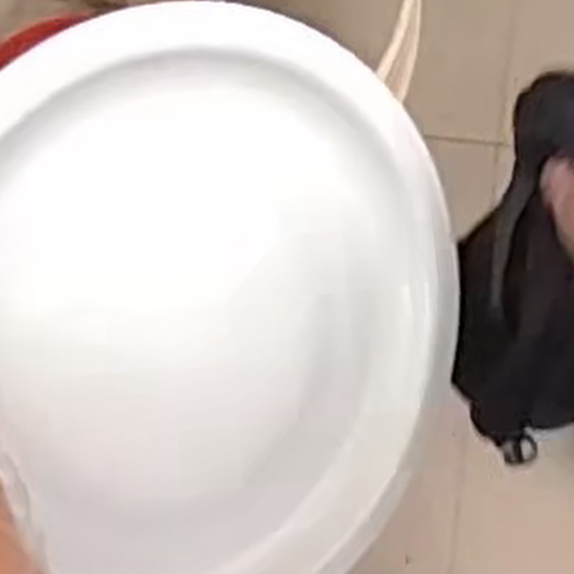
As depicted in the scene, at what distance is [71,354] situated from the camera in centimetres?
30.1

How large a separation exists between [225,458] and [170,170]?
0.084 metres

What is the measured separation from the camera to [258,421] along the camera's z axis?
337 millimetres

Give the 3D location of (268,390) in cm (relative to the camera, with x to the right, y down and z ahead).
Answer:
(-0.5, 3.0, 33.8)

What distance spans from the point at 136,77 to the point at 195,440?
0.101m

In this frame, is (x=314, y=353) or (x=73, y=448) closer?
(x=73, y=448)

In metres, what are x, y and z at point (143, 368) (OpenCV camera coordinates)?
(-0.038, 0.022, 0.316)

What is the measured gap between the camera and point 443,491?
0.896m

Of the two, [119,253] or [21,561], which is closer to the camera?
[21,561]

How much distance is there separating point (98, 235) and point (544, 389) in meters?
0.139

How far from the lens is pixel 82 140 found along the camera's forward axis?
0.286m

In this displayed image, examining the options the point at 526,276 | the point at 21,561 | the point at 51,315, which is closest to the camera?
the point at 21,561

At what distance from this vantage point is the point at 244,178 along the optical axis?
317 mm

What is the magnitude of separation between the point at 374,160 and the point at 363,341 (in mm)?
54

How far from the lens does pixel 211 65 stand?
0.982 feet

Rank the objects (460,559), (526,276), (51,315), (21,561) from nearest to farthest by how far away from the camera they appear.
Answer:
(21,561), (51,315), (526,276), (460,559)

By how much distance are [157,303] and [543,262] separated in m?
0.109

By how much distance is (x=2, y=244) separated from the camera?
27.9cm

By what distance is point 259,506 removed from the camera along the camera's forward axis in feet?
1.117

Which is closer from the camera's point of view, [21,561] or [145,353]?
[21,561]

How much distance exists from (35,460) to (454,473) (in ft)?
2.086

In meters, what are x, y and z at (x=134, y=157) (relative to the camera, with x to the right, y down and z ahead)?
(-0.038, -0.032, 0.297)

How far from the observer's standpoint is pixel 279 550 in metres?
0.344
